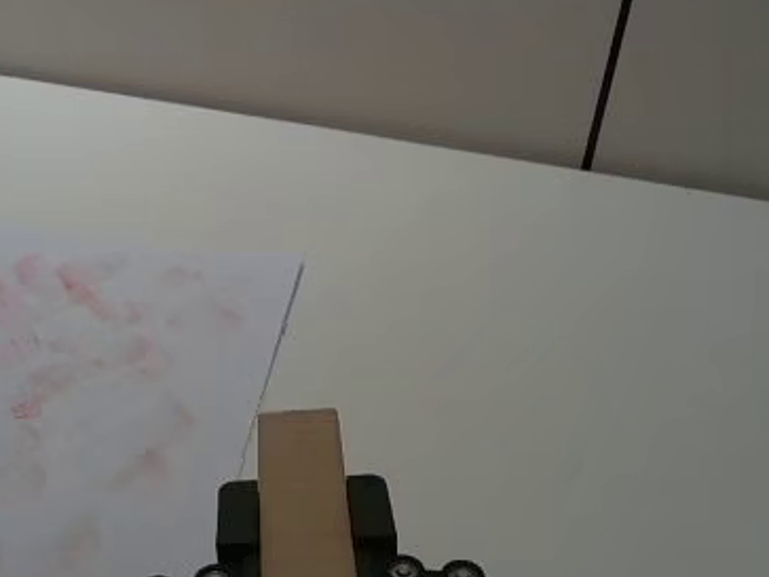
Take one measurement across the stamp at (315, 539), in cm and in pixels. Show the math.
Real size: about 1.8 cm
Opposite edges: (258, 541), (353, 538)
Apparent size = sqrt((353 - 258)^2 + (541 - 538)^2) = 95 px
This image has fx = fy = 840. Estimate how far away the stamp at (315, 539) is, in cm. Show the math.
Distance = focal length * real size / apparent size = 840 * 1.8 / 95 = 15.9 cm
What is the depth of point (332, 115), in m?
0.47
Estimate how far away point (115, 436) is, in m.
0.28
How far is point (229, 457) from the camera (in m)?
0.27
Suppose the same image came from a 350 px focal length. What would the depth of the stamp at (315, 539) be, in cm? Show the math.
Distance = focal length * real size / apparent size = 350 * 1.8 / 95 = 6.6 cm
